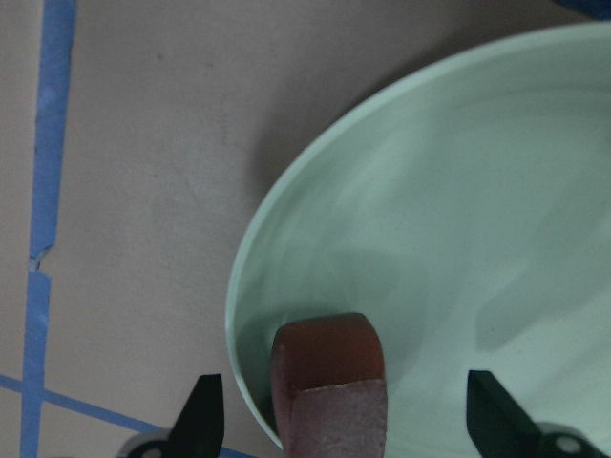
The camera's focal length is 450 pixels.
Of the reddish-brown bun located at (x=329, y=382) and the spot at pixel (x=33, y=218), the more remote from the camera is the spot at pixel (x=33, y=218).
Relative to the camera, the spot at pixel (x=102, y=114) sits at a depth of 16.4 cm.
Taking depth into account, the spot at pixel (x=491, y=353) and the reddish-brown bun located at (x=329, y=382) are 8.4 cm apart.
In this image, the depth of the spot at pixel (x=518, y=252) is roughly 16.8 cm.
The vector from the spot at pixel (x=347, y=320) to the spot at pixel (x=299, y=227) has a length of 3.9 cm.
